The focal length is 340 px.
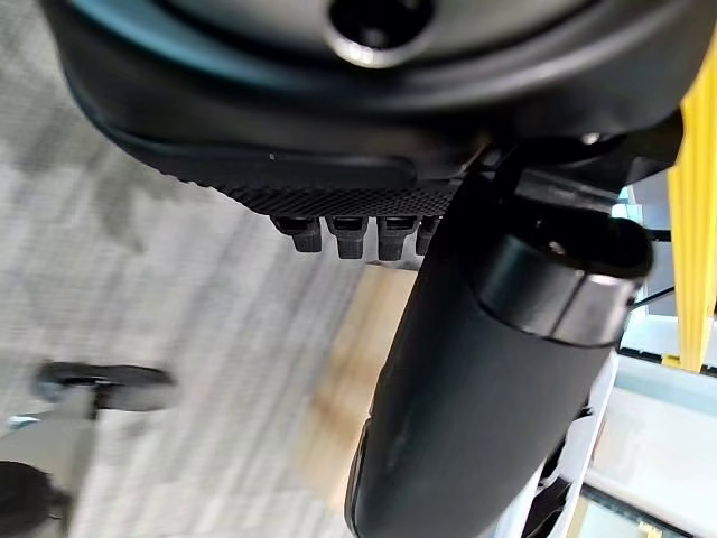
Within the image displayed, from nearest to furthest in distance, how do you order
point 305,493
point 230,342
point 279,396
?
1. point 230,342
2. point 279,396
3. point 305,493

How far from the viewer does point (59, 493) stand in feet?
1.094

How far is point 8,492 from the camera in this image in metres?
0.287

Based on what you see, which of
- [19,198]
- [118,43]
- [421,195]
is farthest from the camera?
[19,198]

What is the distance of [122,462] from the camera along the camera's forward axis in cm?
61.3

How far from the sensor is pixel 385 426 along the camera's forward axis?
0.104m

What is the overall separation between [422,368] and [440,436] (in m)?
0.021

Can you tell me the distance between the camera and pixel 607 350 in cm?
7.4

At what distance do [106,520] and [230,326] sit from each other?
0.400 metres

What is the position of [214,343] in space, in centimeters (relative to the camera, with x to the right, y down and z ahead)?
(-31.6, 12.1, 67.9)

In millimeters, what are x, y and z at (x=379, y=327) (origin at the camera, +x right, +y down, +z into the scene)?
(13, 103, 774)

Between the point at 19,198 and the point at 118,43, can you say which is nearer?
the point at 118,43

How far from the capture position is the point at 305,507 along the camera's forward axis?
3.141 feet

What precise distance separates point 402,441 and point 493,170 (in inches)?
3.06

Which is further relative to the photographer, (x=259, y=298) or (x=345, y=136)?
(x=259, y=298)

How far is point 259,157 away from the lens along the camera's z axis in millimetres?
61

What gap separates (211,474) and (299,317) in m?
0.378

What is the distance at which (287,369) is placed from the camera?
0.811 meters

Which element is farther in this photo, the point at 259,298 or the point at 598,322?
the point at 259,298

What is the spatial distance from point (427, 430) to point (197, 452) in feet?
2.547

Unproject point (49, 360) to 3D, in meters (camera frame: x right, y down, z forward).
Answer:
(-0.495, 0.119, 0.520)

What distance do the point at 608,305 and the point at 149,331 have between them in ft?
2.283

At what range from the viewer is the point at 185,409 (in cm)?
66.8
